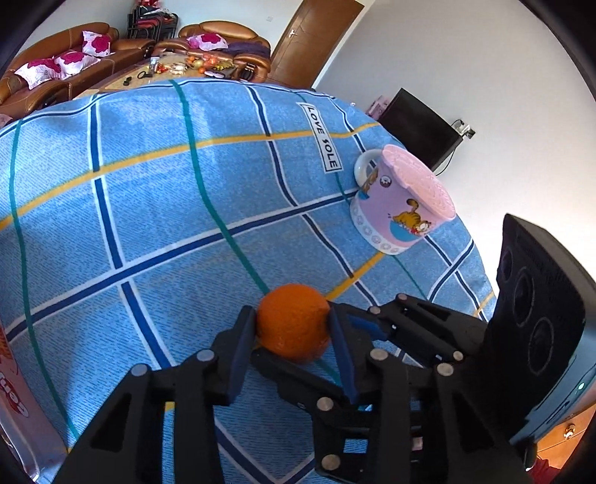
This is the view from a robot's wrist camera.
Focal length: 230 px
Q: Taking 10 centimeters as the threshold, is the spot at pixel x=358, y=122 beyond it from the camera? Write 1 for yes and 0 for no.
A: 1
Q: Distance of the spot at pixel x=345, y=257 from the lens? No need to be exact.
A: 20 centimeters
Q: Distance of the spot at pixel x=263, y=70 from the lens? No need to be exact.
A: 210 centimeters
